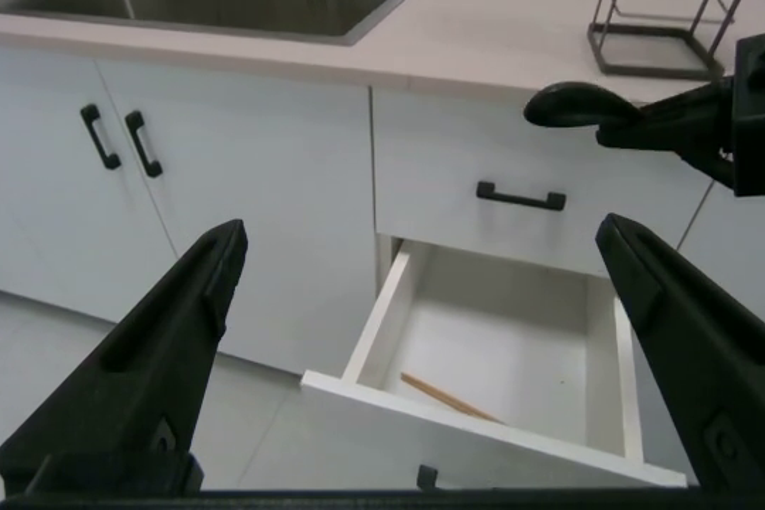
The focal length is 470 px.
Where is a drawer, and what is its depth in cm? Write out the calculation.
Pixel: (455, 143)
Endpoints: (375, 156), (692, 217)
Span in pixels = sqrt((692 - 375)^2 + (217 - 156)^2) = 323 px
Physical span ≈ 37.1 cm
Distance from the camera = focal length * physical span / span in pixels = 470 * 37.1 / 323 = 54.0 cm
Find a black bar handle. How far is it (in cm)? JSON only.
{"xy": [556, 203], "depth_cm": 53.6}
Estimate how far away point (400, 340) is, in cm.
73.4
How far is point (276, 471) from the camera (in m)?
0.925
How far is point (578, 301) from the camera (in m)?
0.790
